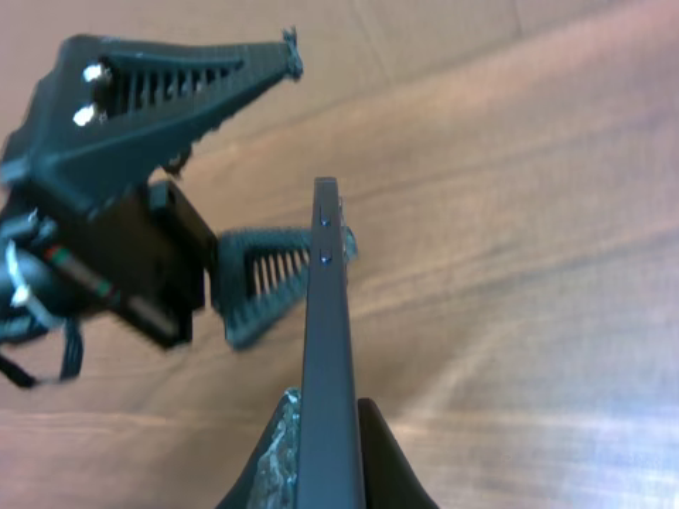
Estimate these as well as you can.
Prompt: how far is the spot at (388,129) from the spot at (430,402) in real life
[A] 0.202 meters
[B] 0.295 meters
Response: B

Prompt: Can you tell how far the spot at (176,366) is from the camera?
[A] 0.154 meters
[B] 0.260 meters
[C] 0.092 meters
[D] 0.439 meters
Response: D

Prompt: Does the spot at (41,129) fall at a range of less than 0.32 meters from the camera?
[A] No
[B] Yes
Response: B

